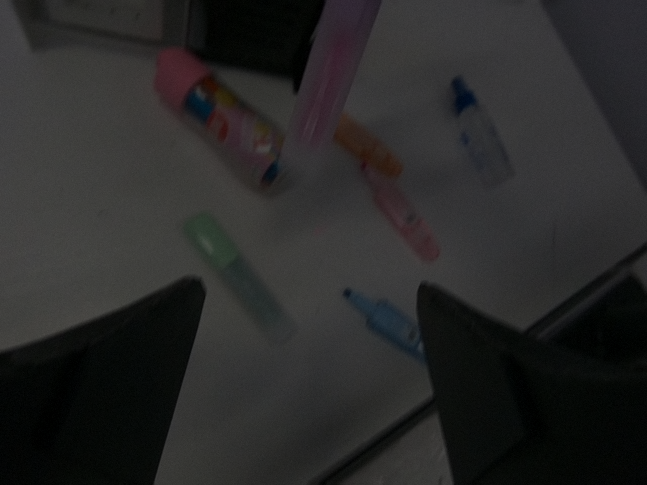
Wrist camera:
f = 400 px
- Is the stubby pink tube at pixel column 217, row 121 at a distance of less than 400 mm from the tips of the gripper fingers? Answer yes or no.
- Yes
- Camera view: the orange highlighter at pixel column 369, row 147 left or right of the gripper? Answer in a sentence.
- The orange highlighter at pixel column 369, row 147 is positioned to the gripper's right.
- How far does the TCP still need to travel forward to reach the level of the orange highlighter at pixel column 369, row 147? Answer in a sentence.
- Ignoring sideways offset, the orange highlighter at pixel column 369, row 147 is ahead of the fingertips along the approach axis by 232 mm.
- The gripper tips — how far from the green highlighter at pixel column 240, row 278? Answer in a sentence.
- Measured from the fingertips, the green highlighter at pixel column 240, row 278 is 161 mm away.
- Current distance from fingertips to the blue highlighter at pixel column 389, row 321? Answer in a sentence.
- From the end effector fingertips to the blue highlighter at pixel column 389, row 321 it is 201 mm.
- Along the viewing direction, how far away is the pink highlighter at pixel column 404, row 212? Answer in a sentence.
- The scene depth at the pink highlighter at pixel column 404, row 212 is 373 mm.
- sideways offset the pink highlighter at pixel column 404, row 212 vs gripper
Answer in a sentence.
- The left/right gap between the gripper fingers and the pink highlighter at pixel column 404, row 212 measures 81 mm to the right.
